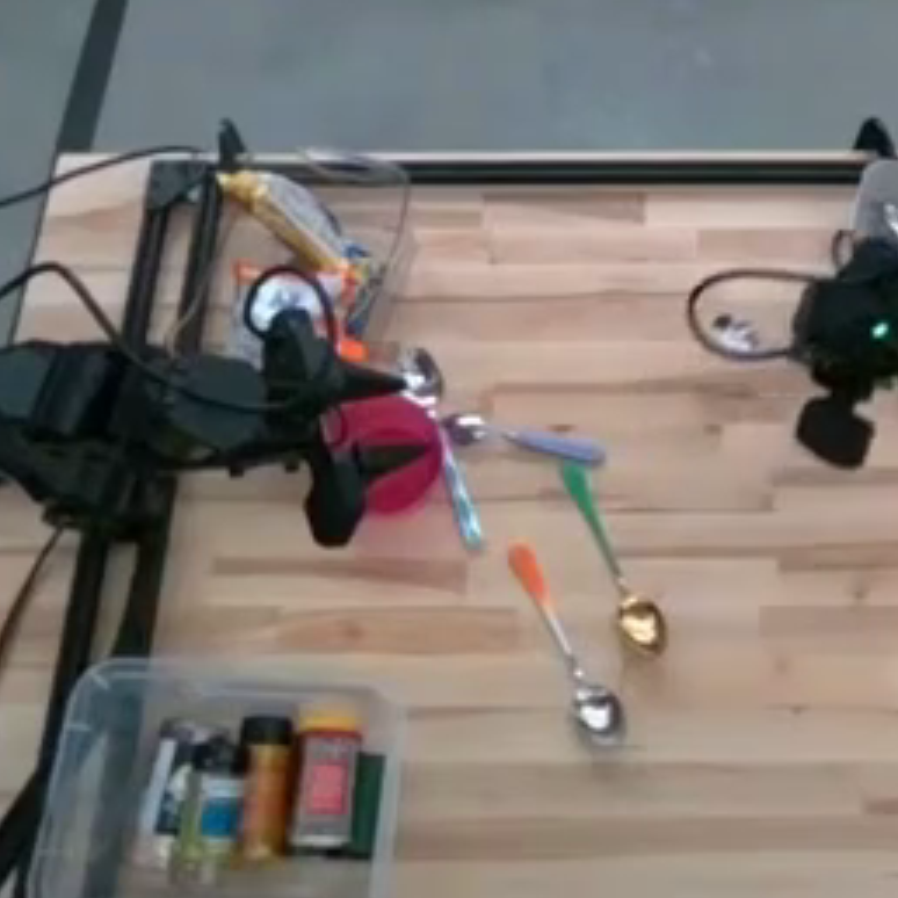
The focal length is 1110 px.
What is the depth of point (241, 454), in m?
0.780
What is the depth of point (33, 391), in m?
0.721
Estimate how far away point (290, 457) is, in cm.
80.5
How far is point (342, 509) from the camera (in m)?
0.764
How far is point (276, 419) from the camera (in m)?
0.774
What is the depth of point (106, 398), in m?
0.737
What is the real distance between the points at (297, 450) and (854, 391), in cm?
43.5
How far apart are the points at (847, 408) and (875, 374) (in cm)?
3.5
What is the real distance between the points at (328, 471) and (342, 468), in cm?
1.0
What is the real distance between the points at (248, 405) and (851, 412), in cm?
45.9
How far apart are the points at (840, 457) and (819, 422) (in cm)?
3.6
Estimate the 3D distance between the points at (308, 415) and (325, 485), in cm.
5.0
